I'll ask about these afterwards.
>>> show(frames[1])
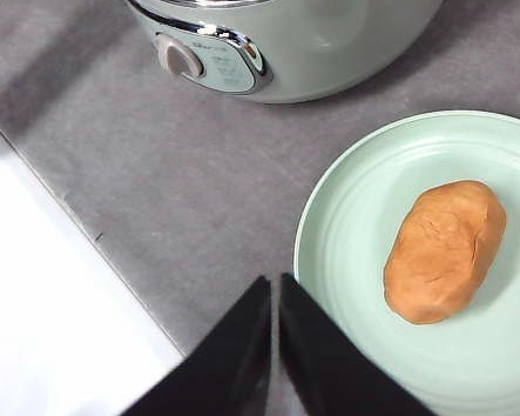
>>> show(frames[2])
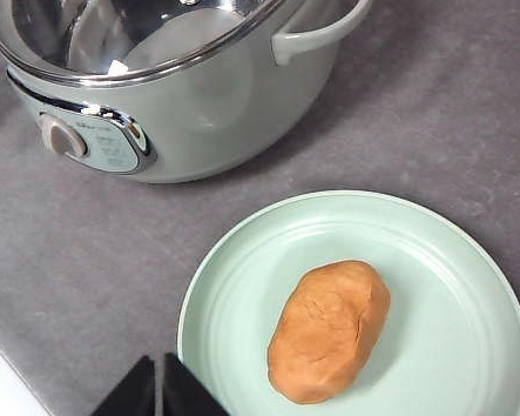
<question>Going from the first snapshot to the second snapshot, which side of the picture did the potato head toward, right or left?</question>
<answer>left</answer>
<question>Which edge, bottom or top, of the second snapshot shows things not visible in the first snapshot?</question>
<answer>top</answer>
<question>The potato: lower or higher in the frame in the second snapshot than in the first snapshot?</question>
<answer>lower</answer>
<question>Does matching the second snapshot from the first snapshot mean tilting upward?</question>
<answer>yes</answer>
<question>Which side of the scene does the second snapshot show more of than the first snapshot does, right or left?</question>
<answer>right</answer>
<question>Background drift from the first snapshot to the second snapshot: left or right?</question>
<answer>left</answer>
